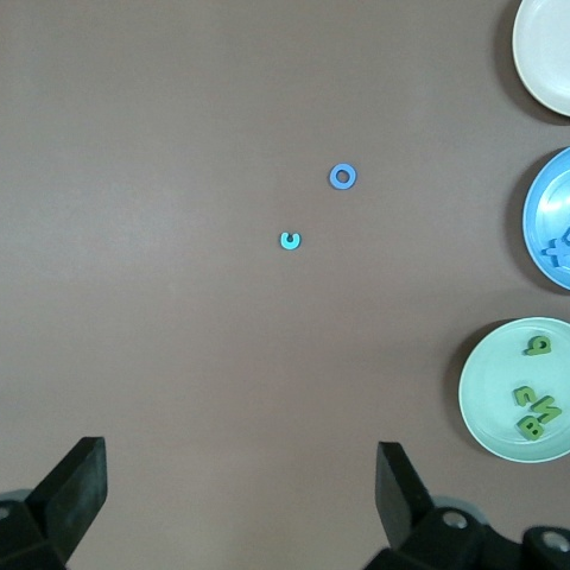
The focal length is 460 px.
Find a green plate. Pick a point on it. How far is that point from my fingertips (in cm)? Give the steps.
Where the fingertips would meet: at (242, 464), depth ≈ 16.4 cm
Green plate: at (534, 385), depth ≈ 62.3 cm
Forward = object depth − fingertip depth = 62.3 − 16.4 = 45.9 cm
Right of the fingertips ≈ 37.0 cm
Down from the fingertips ≈ 6.8 cm
Straight-line distance = √(forward² + right² + down²) = √(45.9² + 37.0² + 6.8²) = 59.3 cm
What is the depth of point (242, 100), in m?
0.604
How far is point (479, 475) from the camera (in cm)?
64.2
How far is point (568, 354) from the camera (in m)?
0.614
